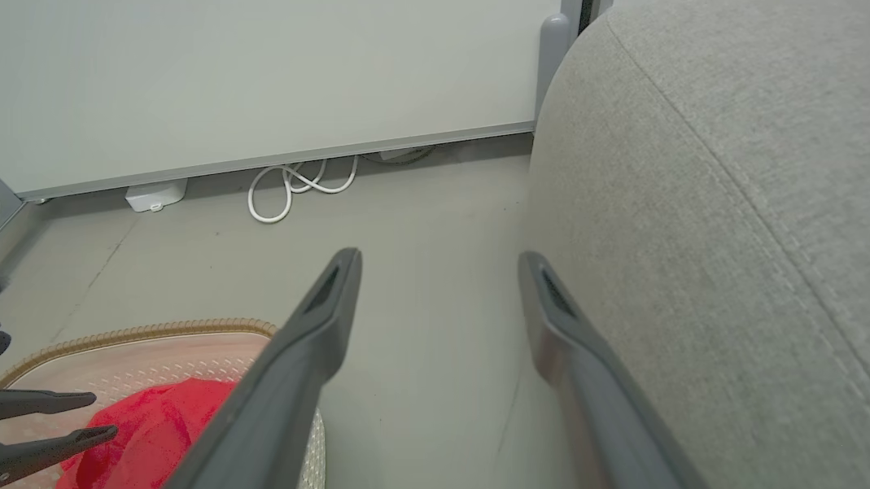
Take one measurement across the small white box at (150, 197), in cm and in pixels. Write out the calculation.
Actual size ≈ 9.9 cm
Opposite edges: (127, 201), (184, 193)
Size in the image = √((184 − 127)² + (201 − 193)²) = 58 px
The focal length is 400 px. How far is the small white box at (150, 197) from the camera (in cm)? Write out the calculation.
Depth = focal length × actual size ÷ size in the image = 400 × 9.9 ÷ 58 = 68.3 cm
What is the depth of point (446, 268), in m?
0.575
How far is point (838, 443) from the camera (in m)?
0.099
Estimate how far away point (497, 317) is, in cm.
51.2
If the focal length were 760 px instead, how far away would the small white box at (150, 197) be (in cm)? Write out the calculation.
Depth = focal length × actual size ÷ size in the image = 760 × 9.9 ÷ 58 = 129.7 cm
